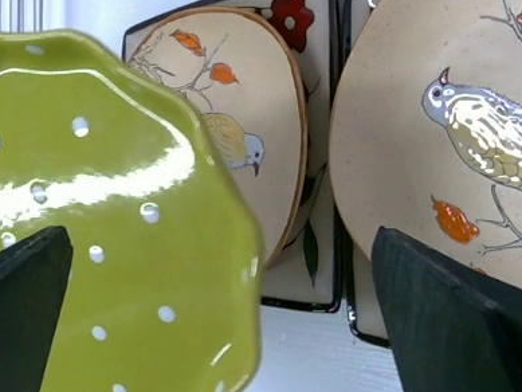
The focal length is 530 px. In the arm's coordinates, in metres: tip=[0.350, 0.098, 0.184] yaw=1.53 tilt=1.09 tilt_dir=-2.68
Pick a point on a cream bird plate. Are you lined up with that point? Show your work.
Cream bird plate: at (220, 57)
Going straight down, the gripper lands at: (442, 209)
Gap right in the picture ≈ -0.150 m
Gap up in the picture ≈ 0.102 m
Picture right, in the arm's axes = (cos(yaw), sin(yaw)) = (cos(1.53), sin(1.53)) = (0.041, 0.999)
Picture up, in the arm's axes = (-sin(yaw), cos(yaw)) = (-0.999, 0.041)
Move = gap right × picture right + gap up × picture up = -0.150 × (0.041, 0.999) + 0.102 × (-0.999, 0.041) = (-0.108, -0.146) m
Goal = tip + move = (0.350, 0.098) + (-0.108, -0.146) = (0.242, -0.048) m
Distance to move = √((-0.108)² + (-0.146)²) = 0.182 m
Lined up (within 0.02 m)? 0.182 ≥ 0.02, so no
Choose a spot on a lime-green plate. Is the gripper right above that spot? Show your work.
Lime-green plate: at (24, 133)
Going straight down, the gripper lands at: (442, 209)
Gap right in the picture ≈ -0.115 m
Gap up in the picture ≈ 0.036 m
Picture right, in the arm's axes = (cos(yaw), sin(yaw)) = (cos(1.53), sin(1.53)) = (0.041, 0.999)
Picture up, in the arm's axes = (-sin(yaw), cos(yaw)) = (-0.999, 0.041)
Move = gap right × picture right + gap up × picture up = -0.115 × (0.041, 0.999) + 0.036 × (-0.999, 0.041) = (-0.041, -0.113) m
Goal = tip + move = (0.350, 0.098) + (-0.041, -0.113) = (0.309, -0.015) m
Distance to move = √((-0.041)² + (-0.113)²) = 0.120 m
Lined up (within 0.02 m)? 0.120 ≥ 0.02, so no
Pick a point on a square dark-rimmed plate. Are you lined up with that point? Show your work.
Square dark-rimmed plate: at (298, 2)
Going straight down, the gripper lands at: (442, 209)
Gap right in the picture ≈ -0.086 m
Gap up in the picture ≈ 0.127 m
Picture right, in the arm's axes = (cos(yaw), sin(yaw)) = (cos(1.53), sin(1.53)) = (0.041, 0.999)
Picture up, in the arm's axes = (-sin(yaw), cos(yaw)) = (-0.999, 0.041)
Move = gap right × picture right + gap up × picture up = -0.086 × (0.041, 0.999) + 0.127 × (-0.999, 0.041) = (-0.130, -0.081) m
Goal = tip + move = (0.350, 0.098) + (-0.130, -0.081) = (0.220, 0.017) m
Distance to move = √((-0.130)² + (-0.081)²) = 0.153 m
Lined up (within 0.02 m)? 0.153 ≥ 0.02, so no
